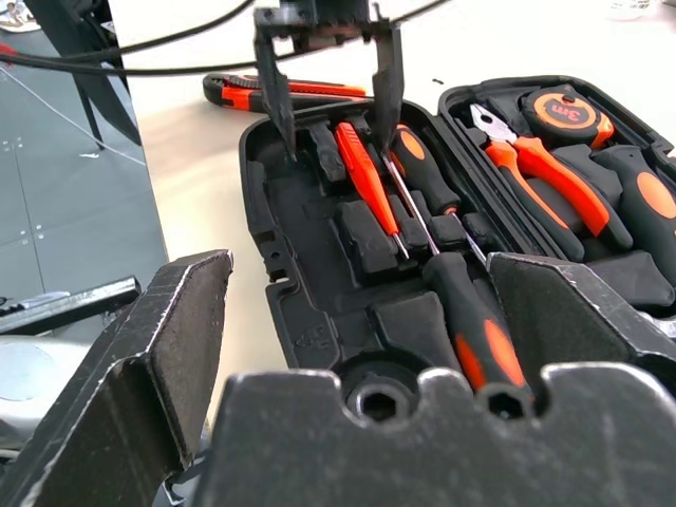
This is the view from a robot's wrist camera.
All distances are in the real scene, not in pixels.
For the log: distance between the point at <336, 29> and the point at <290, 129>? 63 millimetres.
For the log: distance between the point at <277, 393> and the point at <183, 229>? 229 millimetres.
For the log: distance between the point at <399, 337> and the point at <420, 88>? 251 millimetres.
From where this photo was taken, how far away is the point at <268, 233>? 227 millimetres.
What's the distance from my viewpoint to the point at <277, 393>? 49 millimetres.
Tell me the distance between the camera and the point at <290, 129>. 262 millimetres.
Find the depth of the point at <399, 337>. 199 millimetres.
